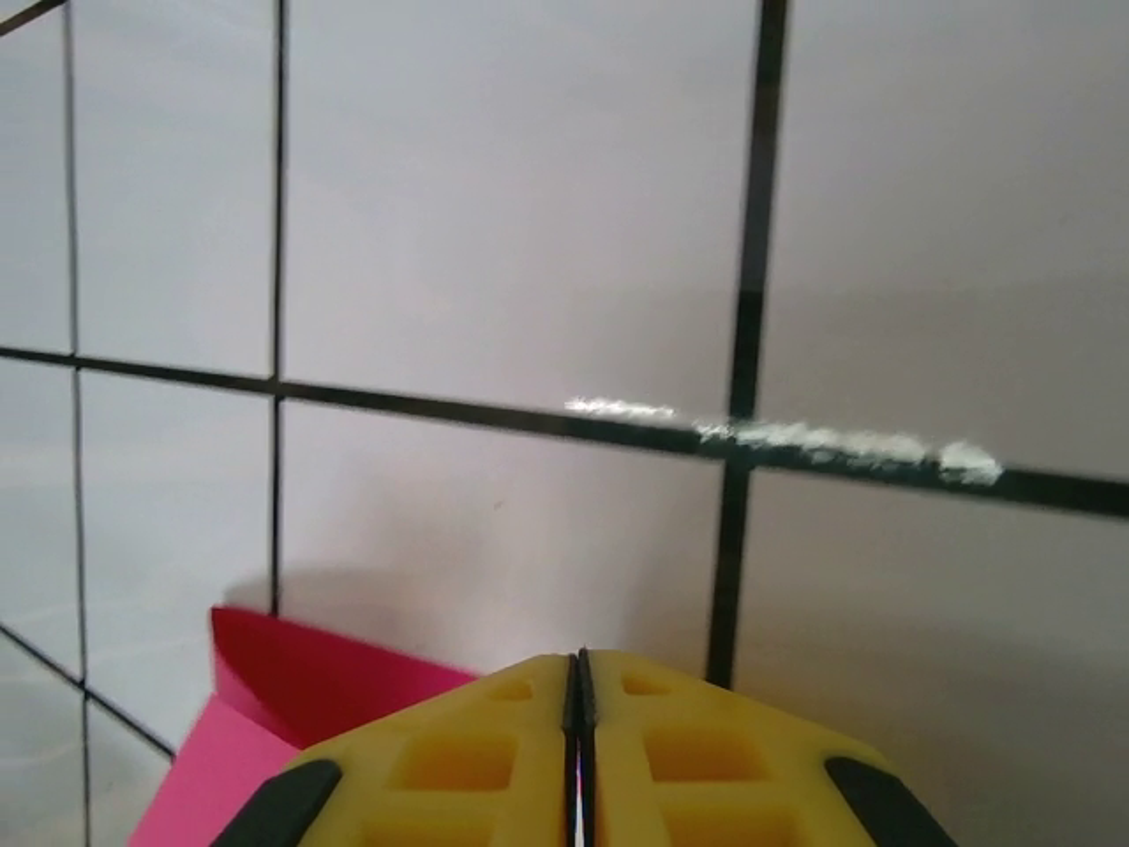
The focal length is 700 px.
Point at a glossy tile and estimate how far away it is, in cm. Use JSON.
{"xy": [173, 454], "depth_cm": 17.0}
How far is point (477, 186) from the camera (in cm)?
11.0
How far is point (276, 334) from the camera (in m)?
0.143
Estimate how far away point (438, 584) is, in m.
0.121
